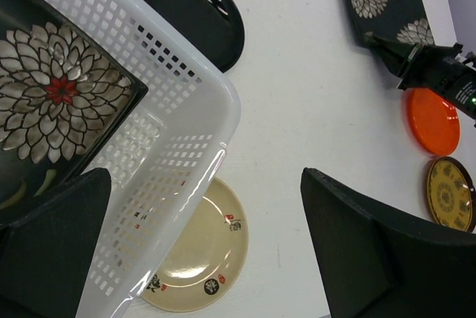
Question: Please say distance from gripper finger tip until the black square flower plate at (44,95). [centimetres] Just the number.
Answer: 21.4

